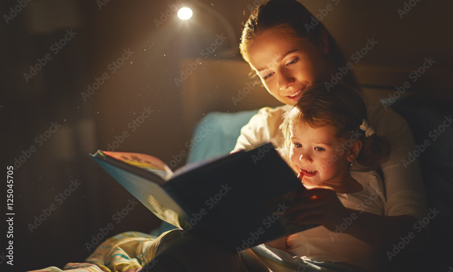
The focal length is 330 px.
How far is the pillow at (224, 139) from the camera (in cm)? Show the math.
Edges: (186, 163), (257, 110)
Real span ~ 32.4 cm
Span in pixels = sqrt((257 - 186)**2 + (163 - 110)**2) = 89 px
Depth = focal length * real span / span in pixels = 330 * 32.4 / 89 = 120.1 cm
